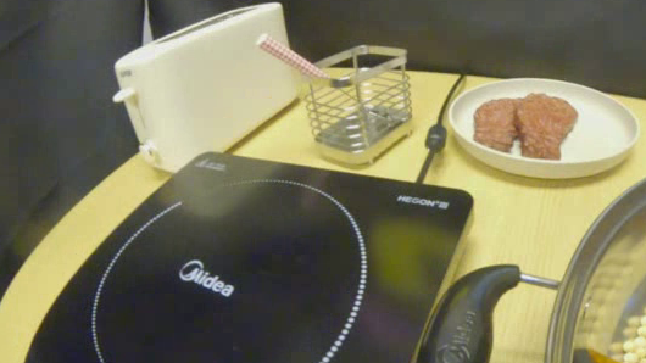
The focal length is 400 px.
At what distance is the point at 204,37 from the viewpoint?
1.395ft

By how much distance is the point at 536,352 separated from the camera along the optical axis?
0.632ft

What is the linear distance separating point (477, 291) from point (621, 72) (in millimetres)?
507

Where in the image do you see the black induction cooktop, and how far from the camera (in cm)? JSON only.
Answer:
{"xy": [238, 295], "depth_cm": 23.0}

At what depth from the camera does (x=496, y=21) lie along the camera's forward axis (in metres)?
0.487

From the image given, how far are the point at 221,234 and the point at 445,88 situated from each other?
408mm

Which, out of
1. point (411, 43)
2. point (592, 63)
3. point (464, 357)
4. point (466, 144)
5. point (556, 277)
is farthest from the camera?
point (411, 43)

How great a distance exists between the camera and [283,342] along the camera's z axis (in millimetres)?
194

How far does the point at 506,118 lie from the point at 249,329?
367 millimetres

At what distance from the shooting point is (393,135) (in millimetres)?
430

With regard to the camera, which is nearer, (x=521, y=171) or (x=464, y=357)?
(x=464, y=357)

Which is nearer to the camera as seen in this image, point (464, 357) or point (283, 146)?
point (464, 357)

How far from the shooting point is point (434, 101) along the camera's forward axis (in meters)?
0.508

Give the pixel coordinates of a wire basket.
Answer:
[361,100]

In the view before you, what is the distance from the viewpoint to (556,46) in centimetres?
45.3

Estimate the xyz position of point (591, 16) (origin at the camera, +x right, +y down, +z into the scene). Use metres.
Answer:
(0.337, -0.272, 0.396)

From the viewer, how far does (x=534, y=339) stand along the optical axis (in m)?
0.201

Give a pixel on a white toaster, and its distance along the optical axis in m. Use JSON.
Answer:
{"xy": [206, 83], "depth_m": 0.453}

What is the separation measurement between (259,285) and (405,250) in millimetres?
95

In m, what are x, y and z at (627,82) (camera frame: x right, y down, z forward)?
(0.415, -0.174, 0.413)
